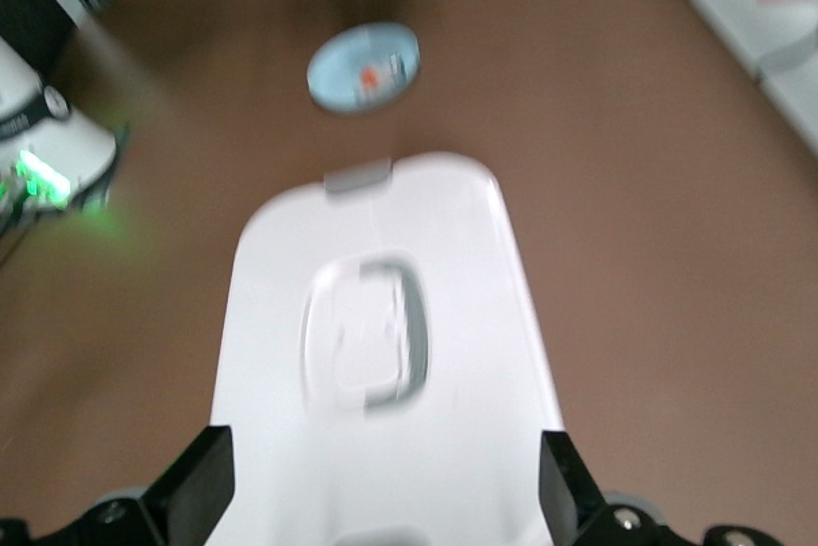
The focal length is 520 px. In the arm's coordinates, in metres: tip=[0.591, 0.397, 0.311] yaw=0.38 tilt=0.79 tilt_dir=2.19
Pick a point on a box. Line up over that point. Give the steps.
Box: at (382, 330)
Spot straight below the gripper: (474, 530)
Gap right in the image: about -0.058 m
Gap up in the image: about 0.132 m
Image right, in the arm's axes = (cos(yaw), sin(yaw)) = (cos(0.38), sin(0.38)) = (0.929, 0.371)
Image up, in the arm's axes = (-sin(yaw), cos(yaw)) = (-0.371, 0.929)
Move = gap right * image right + gap up * image up = -0.058 * (0.929, 0.371) + 0.132 * (-0.371, 0.929) = (-0.103, 0.101) m
New position = tip + move = (0.591, 0.397) + (-0.103, 0.101) = (0.488, 0.498) m
Length of the move = sqrt((-0.103)^2 + 0.101^2) = 0.144 m
Already lined up (within 0.02 m)? 0.144 >= 0.02, so no
